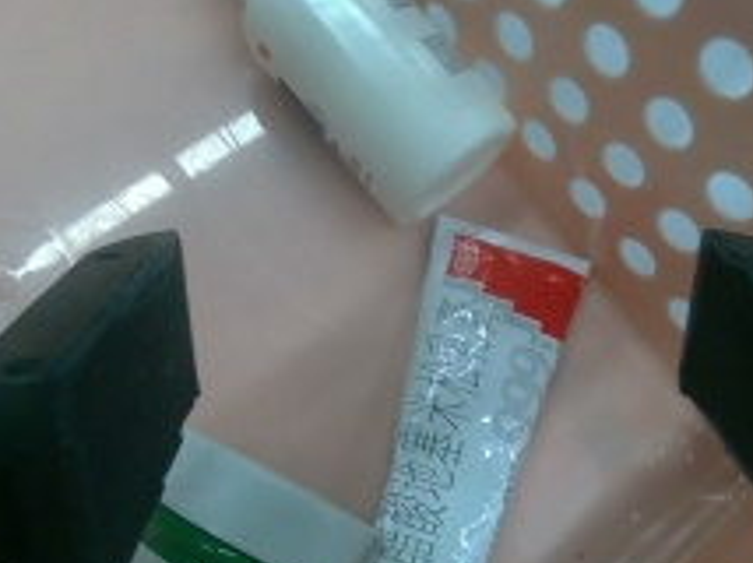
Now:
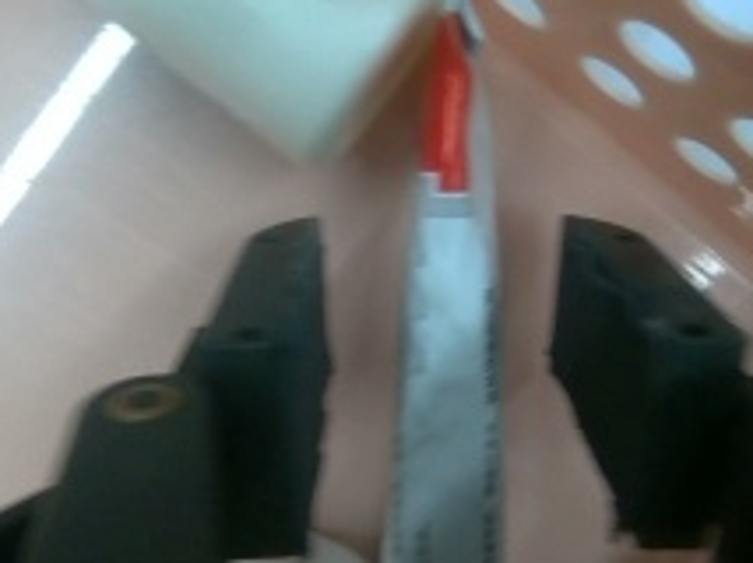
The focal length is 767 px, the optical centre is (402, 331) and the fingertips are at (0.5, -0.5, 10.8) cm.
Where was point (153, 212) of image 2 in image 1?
[266, 235]
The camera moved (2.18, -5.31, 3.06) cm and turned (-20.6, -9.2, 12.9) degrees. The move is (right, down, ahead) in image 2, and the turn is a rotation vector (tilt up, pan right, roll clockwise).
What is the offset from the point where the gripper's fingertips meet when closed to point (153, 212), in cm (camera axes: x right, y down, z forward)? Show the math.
In image 1: (266, 235)
Lens distortion: small
Corrected for the turn = (266, 235) rotated by (20.6, 9.2, -12.9) degrees = (330, -42)
Disparity in y = -42 - 212 = -254 px
Pixels from centre = -42 - 331 = -373 px
Depth = (focal length * move down - pixels from centre * move ahead) / disparity = (767 * (-5.31) - (-373) * 3.06) / (-254) = (-4072.77 - (-1141.38)) / (-254) = -2931.39 / (-254) = 11.5 cm
Right of the camera = (x - centre x) * depth / focal length = (153 - 402) * 11.5 / 767 = -3.7 cm
Down from the camera = (y - centre y) * depth / focal length = (212 - 331) * 11.5 / 767 = -1.8 cm
Offset = (right, down, depth) - fingertips = (-3.7, -1.8, 11.5) - (0.5, -0.5, 10.8) = (-4.2, -1.3, 0.7) cm
Would the fingertips close on that exact spot? maybe
